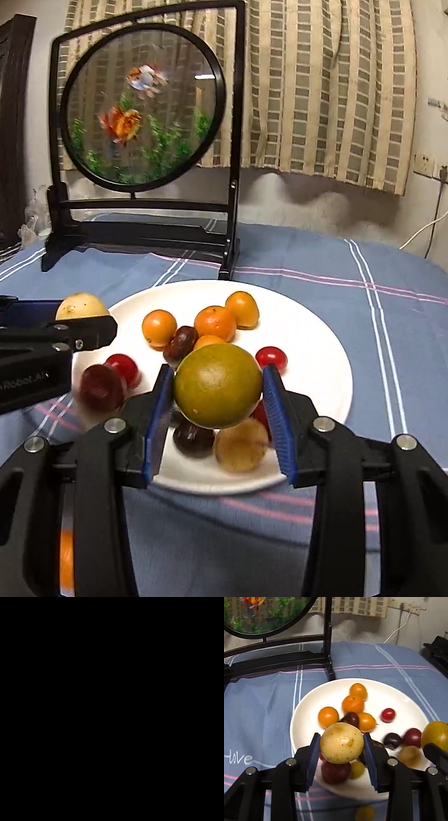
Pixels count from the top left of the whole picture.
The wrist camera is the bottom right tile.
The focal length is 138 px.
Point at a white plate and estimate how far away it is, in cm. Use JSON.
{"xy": [307, 711], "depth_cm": 25.0}
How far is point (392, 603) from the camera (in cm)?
82.7
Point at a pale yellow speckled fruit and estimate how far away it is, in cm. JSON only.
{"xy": [342, 742], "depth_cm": 9.9}
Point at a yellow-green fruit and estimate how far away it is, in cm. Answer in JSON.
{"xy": [438, 736], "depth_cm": 10.3}
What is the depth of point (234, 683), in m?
0.325
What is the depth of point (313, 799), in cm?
15.5
